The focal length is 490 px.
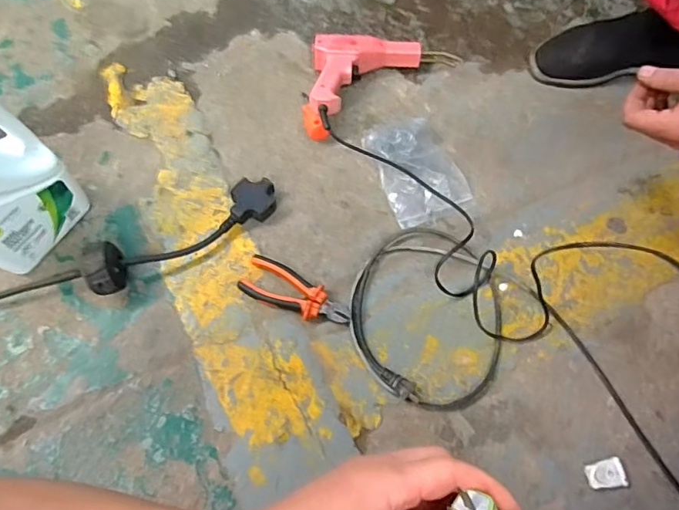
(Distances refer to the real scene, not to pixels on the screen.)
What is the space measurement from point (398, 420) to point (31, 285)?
0.53 metres

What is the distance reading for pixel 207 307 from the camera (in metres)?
0.66

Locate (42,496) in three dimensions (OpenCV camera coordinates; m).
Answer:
(-0.180, 0.146, 0.283)

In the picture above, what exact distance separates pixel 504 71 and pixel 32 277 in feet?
2.59

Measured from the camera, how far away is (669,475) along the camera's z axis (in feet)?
1.93

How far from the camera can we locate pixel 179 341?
2.110 ft

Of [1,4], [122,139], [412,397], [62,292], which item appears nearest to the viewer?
[412,397]

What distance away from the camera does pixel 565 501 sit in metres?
0.57

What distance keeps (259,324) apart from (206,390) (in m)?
0.11

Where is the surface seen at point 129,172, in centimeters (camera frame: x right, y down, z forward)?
(-32.3, -12.6, 74.7)

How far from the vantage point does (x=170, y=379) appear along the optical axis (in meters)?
0.62

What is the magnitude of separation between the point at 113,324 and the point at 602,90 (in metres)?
0.81

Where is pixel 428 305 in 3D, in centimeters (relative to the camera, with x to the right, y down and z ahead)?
(11.8, 6.9, 66.2)

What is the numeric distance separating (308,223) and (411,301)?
185 mm

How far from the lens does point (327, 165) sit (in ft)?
2.46

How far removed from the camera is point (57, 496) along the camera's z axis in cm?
28.3

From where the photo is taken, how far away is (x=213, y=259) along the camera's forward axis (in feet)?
2.25

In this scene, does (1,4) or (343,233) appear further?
(1,4)

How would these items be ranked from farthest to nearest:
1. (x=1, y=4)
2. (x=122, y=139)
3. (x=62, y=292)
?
(x=1, y=4)
(x=122, y=139)
(x=62, y=292)

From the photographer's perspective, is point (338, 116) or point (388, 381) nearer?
point (388, 381)

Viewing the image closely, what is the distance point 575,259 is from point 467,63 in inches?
14.03

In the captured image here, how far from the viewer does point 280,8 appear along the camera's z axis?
34.54 inches

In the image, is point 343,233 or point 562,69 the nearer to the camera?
point 343,233
